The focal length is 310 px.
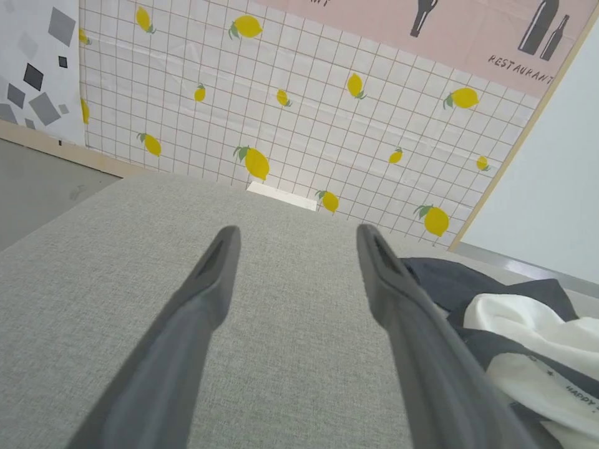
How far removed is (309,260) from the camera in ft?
1.109

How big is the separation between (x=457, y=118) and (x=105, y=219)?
85.8 cm

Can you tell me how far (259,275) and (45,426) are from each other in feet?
0.602

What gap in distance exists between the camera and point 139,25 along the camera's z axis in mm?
787

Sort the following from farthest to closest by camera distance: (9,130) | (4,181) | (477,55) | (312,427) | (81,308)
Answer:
(9,130)
(4,181)
(477,55)
(81,308)
(312,427)

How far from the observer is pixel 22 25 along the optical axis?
80.3 centimetres

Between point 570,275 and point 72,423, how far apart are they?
63.78 inches

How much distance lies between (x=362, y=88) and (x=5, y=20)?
1.057 meters

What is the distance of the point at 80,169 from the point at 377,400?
118.6cm

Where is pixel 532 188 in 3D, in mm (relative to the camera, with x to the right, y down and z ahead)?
(811, -128, 1085)

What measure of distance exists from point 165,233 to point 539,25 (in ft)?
3.113

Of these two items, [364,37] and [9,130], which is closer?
[364,37]

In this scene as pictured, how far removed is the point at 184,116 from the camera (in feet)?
2.961

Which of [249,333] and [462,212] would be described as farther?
[462,212]

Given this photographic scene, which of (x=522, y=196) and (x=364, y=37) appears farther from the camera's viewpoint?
(x=522, y=196)

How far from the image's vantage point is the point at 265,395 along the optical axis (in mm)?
202

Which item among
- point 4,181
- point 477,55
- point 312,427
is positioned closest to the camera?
point 312,427

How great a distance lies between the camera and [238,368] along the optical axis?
213mm

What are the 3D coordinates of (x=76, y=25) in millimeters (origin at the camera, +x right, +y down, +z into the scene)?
(-627, -561, 792)

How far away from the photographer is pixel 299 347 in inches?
9.44

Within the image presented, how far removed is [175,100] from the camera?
882 mm

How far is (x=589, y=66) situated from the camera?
88.7 centimetres

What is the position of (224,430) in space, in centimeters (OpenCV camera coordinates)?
(-4.4, 11.9, 17.7)
